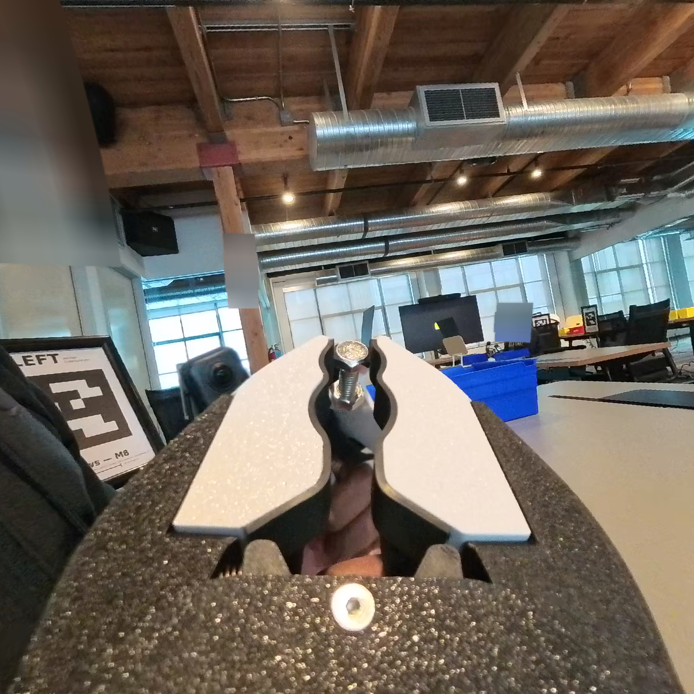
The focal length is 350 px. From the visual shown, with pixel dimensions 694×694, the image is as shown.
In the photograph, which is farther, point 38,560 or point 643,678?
point 38,560

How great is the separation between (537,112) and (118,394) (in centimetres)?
373.5

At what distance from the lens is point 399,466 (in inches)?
2.86

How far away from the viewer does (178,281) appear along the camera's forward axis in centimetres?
492.3

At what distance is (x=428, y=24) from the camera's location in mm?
2847

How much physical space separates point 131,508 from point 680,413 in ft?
2.213

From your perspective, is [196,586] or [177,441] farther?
[177,441]

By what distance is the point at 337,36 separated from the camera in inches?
112.37

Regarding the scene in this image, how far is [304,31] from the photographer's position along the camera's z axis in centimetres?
274.9

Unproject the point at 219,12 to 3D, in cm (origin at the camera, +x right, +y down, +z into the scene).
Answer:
(-86.0, -224.6, 249.1)

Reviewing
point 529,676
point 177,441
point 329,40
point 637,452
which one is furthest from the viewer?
point 329,40

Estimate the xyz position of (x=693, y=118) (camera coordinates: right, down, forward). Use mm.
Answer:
(3222, -2099, 3315)

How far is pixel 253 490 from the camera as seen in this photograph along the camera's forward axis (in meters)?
0.067

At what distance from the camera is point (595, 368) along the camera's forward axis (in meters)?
2.743

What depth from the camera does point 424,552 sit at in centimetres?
6.7

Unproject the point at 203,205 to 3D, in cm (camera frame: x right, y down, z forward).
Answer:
(-169.9, -165.5, 425.7)

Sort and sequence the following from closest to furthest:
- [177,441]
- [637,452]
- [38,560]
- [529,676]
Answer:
1. [529,676]
2. [177,441]
3. [38,560]
4. [637,452]

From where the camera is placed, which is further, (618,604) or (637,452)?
(637,452)

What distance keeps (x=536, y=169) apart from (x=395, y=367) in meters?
5.967

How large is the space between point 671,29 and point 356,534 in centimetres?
458.8

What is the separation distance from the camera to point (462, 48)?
3.126 m

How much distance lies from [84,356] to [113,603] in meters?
0.800

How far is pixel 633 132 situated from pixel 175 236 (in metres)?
4.994
